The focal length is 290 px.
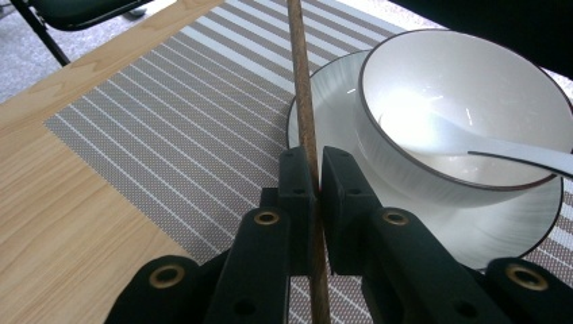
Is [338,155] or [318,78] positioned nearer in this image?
[338,155]

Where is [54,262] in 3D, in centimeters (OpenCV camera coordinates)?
(-14.5, 6.4, 18.2)

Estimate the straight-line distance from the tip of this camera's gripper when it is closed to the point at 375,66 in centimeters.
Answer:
10.4

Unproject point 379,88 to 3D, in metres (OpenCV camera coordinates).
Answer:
(0.063, -0.049, 0.195)

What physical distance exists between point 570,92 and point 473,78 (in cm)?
15.8

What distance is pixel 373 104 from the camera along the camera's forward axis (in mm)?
199

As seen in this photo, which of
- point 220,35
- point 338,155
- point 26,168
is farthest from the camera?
point 220,35

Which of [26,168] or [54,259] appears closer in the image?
[54,259]

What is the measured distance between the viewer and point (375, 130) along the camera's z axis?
14.6 cm

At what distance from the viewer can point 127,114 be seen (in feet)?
0.80

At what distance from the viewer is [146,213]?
198mm

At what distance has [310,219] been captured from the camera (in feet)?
0.26

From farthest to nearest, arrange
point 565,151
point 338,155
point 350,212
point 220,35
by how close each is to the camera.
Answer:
point 220,35 → point 565,151 → point 338,155 → point 350,212

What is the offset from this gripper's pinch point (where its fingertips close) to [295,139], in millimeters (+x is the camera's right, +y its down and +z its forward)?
(-4, -21, 85)

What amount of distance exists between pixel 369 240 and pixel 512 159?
0.12 meters

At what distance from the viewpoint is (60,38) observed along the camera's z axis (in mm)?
1173

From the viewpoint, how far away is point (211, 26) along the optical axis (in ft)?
1.00

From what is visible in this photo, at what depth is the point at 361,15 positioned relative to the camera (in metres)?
0.32

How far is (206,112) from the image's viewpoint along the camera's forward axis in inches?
9.61

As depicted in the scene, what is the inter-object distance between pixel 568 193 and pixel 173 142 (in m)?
0.29

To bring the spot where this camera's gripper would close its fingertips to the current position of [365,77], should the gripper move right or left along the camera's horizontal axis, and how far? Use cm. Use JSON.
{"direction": "right", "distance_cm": 3.6}

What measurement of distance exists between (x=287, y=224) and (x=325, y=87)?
0.18 metres

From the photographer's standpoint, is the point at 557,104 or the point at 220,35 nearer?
the point at 557,104

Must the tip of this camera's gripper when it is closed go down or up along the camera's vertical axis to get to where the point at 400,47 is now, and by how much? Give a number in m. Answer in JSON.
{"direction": "up", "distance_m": 0.079}

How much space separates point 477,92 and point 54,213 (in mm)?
292

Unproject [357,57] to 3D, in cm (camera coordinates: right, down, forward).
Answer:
(5.9, -8.5, 23.7)

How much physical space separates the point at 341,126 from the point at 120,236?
6.81 inches
